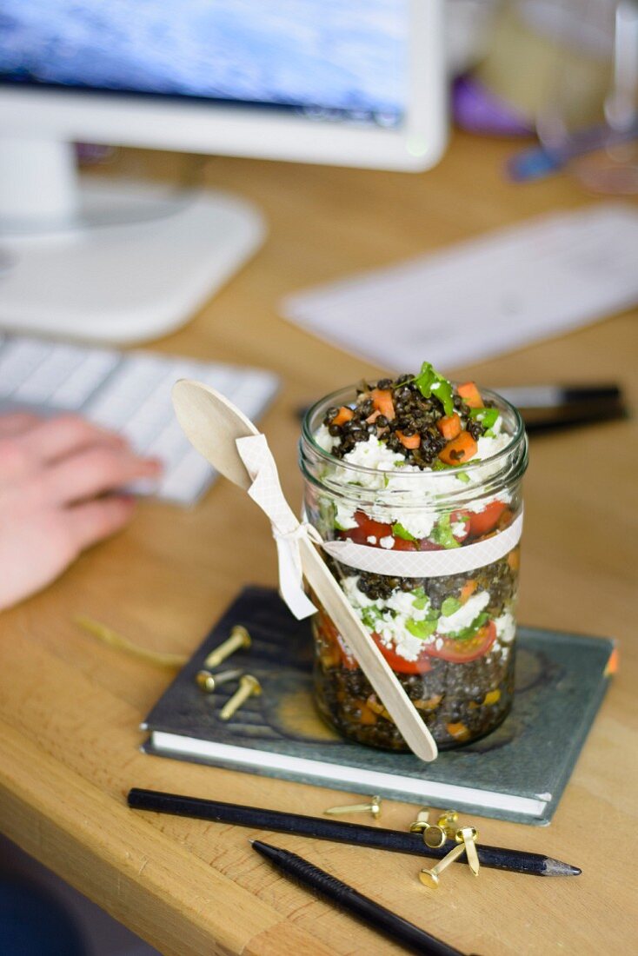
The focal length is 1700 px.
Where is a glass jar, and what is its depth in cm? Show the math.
Location: (420, 581)
Edge pixels: (354, 389), (440, 747)
Size in the image = √((440 − 354)² + (747 − 389)²) = 368 px
Physical size ≈ 13.6 cm
Depth = focal length × physical size ÷ size in the image = 1700 × 13.6 ÷ 368 = 62.8 cm
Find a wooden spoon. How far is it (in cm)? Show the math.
Location: (224, 456)
Edge pixels: (183, 379), (434, 757)
Size in the image = √((434 − 183)² + (757 − 379)²) = 454 px
Physical size ≈ 16.6 cm
Depth = focal length × physical size ÷ size in the image = 1700 × 16.6 ÷ 454 = 62.2 cm
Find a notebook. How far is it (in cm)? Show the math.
Location: (352, 766)
Edge pixels: (157, 706), (586, 736)
Size in the image = √((586 − 157)² + (736 − 706)²) = 430 px
Physical size ≈ 16.8 cm
Depth = focal length × physical size ÷ size in the image = 1700 × 16.8 ÷ 430 = 66.4 cm
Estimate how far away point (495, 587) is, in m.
0.633
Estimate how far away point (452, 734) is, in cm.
65.0
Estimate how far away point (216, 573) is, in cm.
77.9
